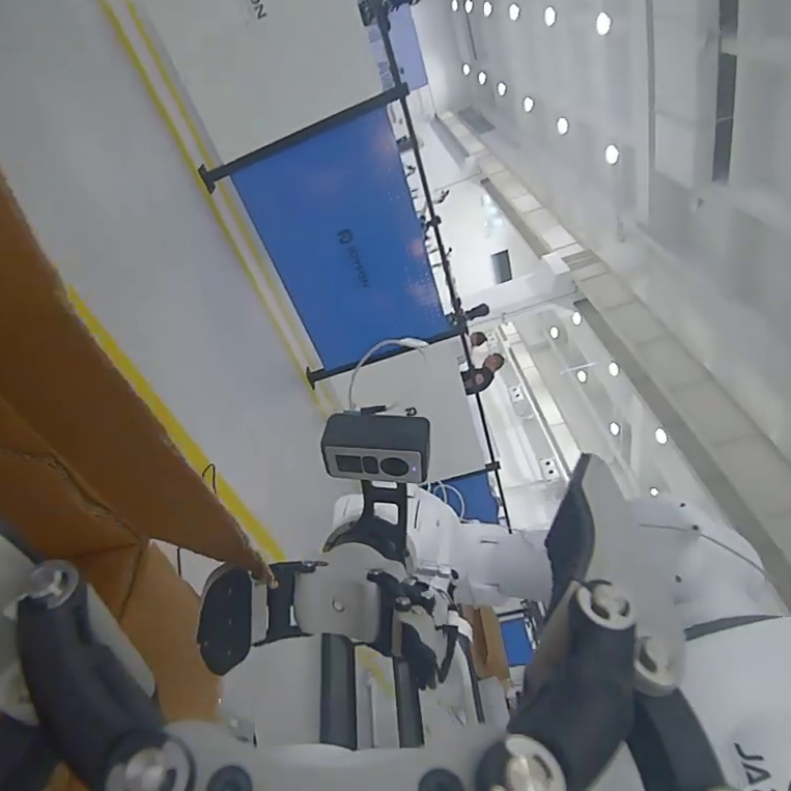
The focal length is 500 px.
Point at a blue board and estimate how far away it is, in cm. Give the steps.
Pixel: (333, 215)
Opposite edges: (307, 140), (394, 337)
Size in pixels = sqrt((394 - 307)**2 + (337 - 140)**2) = 215 px
Physical size ~ 129.7 cm
Distance = focal length * physical size / size in pixels = 500 * 129.7 / 215 = 301.6 cm
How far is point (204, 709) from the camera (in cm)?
34.5
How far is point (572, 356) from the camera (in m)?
6.346
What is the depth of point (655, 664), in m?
0.078
